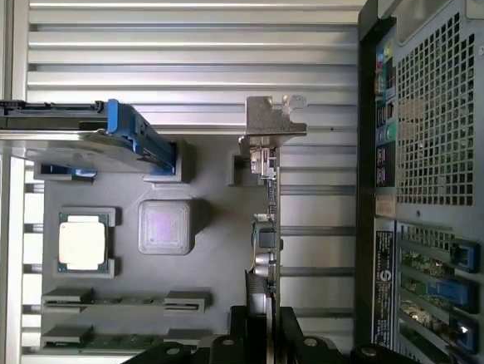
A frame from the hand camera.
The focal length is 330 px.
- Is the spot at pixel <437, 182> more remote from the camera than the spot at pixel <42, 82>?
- no
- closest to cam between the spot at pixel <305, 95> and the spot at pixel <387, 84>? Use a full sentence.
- From the camera's viewpoint, the closer of the spot at pixel <305, 95> and the spot at pixel <387, 84> is the spot at pixel <387, 84>.
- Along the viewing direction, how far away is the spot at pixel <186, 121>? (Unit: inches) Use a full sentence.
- From the viewpoint of this photo, the spot at pixel <186, 121> is 12.7 in away.
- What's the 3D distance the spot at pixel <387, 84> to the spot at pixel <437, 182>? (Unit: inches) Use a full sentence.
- Measured in 3D, the distance from the spot at pixel <387, 84> to the spot at pixel <437, 182> is 4.4 in.
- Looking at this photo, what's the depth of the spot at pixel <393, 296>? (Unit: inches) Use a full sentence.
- In camera coordinates, the spot at pixel <393, 296> has a depth of 11.6 in.
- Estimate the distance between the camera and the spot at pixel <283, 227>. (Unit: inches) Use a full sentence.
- The distance from the camera to the spot at pixel <283, 227> is 12.6 in.
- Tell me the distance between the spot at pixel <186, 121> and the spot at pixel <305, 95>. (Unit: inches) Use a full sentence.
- The estimated distance from the spot at pixel <305, 95> to the spot at pixel <186, 121> is 4.7 in.
